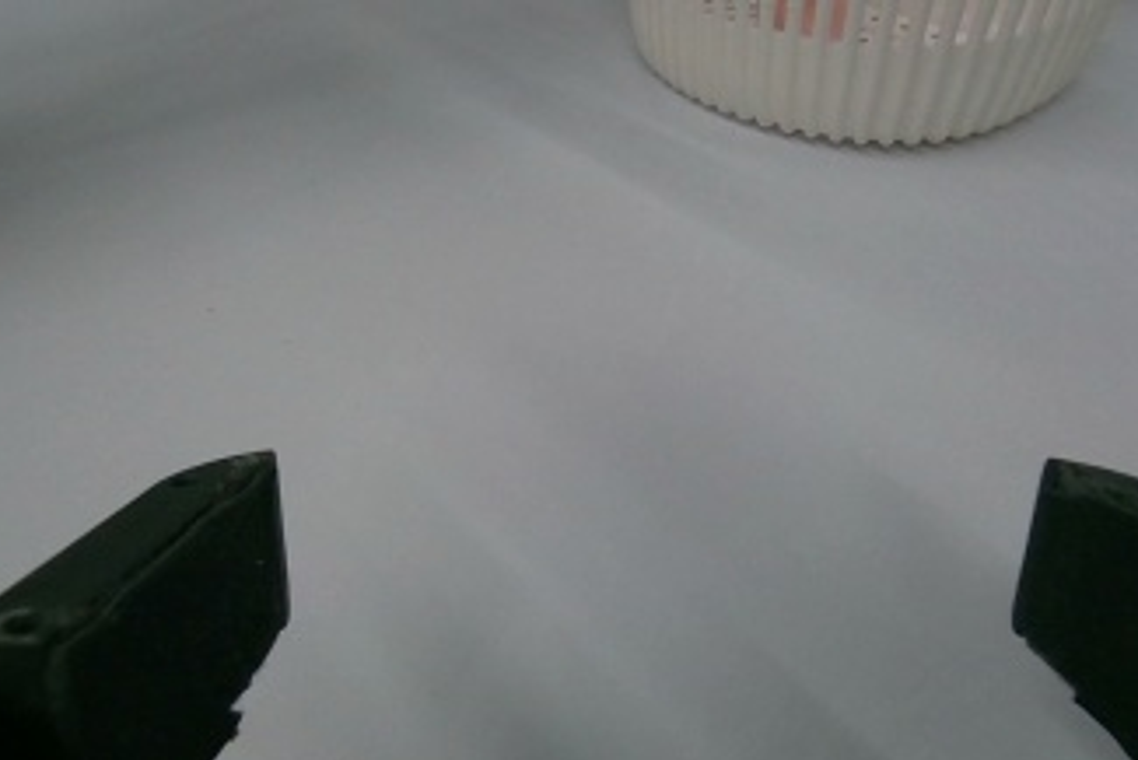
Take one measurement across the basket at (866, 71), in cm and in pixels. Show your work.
Real span ~ 12.3 cm
Edges: (656, 71), (1076, 71)
Span in pixels = 1076 - 656 = 420 px
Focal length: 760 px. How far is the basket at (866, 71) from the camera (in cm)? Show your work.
Depth = focal length * real span / span in pixels = 760 * 12.3 / 420 = 22.3 cm
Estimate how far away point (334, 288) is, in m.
0.21
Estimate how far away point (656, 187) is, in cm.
22.2
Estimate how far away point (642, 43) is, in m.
0.26
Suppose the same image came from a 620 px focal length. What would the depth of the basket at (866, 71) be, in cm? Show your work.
Depth = focal length * real span / span in pixels = 620 * 12.3 / 420 = 18.2 cm
